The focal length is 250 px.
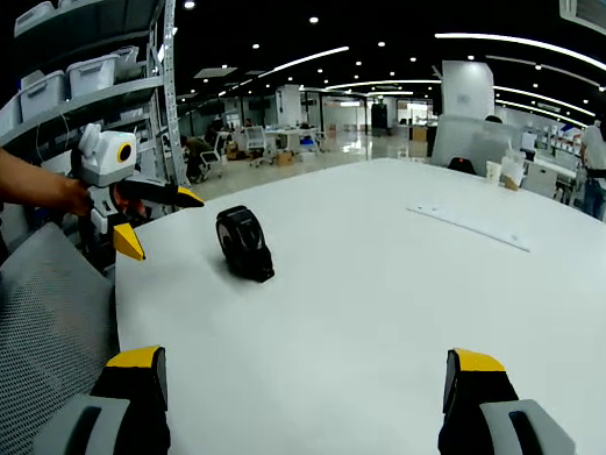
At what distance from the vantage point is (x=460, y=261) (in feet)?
1.057

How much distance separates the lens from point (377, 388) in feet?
0.549

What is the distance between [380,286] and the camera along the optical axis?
291 millimetres

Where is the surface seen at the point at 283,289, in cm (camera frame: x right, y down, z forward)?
(-2.5, 7.7, 29.9)

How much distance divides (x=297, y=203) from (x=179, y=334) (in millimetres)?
411

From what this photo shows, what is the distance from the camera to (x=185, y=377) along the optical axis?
0.588ft

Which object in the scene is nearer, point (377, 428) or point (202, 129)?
point (377, 428)

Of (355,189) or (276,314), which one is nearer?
(276,314)

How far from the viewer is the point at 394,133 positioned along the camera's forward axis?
205.40 inches

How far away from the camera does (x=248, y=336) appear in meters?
0.230

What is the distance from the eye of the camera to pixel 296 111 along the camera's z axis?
5295 millimetres

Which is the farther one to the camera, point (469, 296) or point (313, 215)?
point (313, 215)

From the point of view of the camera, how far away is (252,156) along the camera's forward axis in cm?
464.2

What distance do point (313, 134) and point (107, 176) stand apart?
5.004 metres

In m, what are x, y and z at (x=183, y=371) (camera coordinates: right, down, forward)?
(-0.114, 0.136, 0.185)

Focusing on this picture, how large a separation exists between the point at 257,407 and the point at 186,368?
82 mm

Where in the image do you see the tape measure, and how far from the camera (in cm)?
(247, 241), 30.8 cm

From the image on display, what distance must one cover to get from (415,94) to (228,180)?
4705 millimetres
